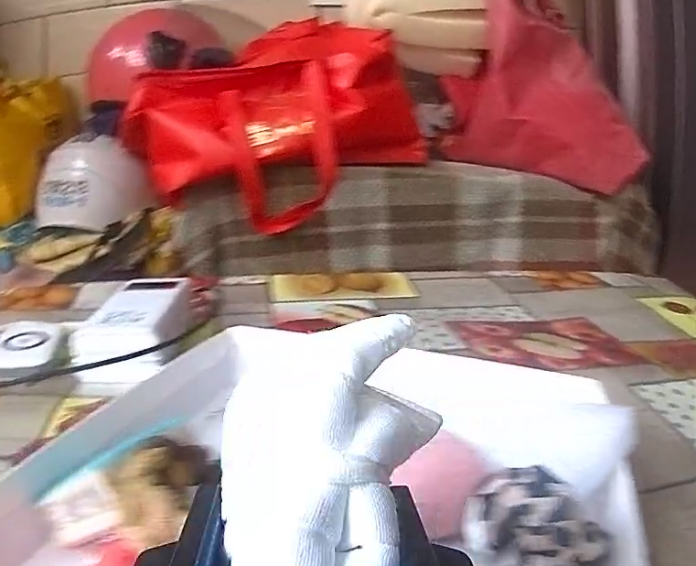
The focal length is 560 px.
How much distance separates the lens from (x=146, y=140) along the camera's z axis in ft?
2.48

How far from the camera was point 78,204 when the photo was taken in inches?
31.27

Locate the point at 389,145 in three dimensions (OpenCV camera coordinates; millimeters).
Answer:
(60, -197, 789)

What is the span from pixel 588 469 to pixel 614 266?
0.65 metres

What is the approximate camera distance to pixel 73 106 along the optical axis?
3.055 ft

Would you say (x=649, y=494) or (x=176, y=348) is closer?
(x=649, y=494)

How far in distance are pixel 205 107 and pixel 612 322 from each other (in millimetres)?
569

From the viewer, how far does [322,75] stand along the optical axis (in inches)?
28.32

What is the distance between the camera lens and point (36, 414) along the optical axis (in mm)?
327

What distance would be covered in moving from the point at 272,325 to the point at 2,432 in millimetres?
265

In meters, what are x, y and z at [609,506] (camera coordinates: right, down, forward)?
(0.121, 0.096, 0.221)

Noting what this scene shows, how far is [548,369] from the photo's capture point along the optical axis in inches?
16.85

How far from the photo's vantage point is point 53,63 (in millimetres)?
957

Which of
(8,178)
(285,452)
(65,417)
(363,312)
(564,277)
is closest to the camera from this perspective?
(285,452)

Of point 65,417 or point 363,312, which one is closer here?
point 65,417

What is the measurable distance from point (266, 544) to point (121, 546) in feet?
0.31

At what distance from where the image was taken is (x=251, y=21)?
2.923 ft
